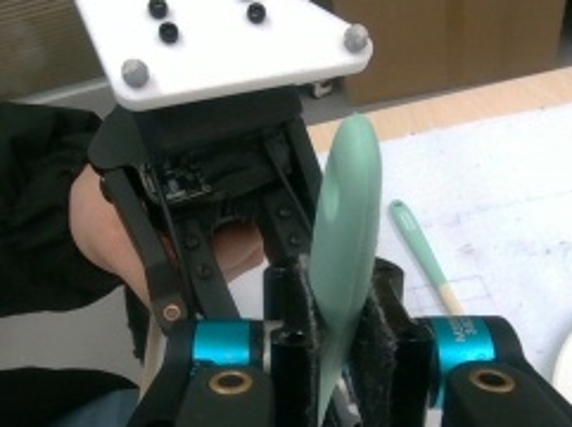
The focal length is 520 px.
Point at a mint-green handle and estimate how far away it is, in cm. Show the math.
Location: (347, 226)
Edge pixels: (311, 262), (372, 271)
Size in the image = √((372 − 311)² + (271 − 262)²) = 62 px
True size ≈ 1.1 cm
Distance from the camera = focal length × true size / size in the image = 520 × 1.1 / 62 = 9.2 cm
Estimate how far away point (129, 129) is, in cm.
16.4
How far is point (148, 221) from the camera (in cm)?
16.3
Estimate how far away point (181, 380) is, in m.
0.08
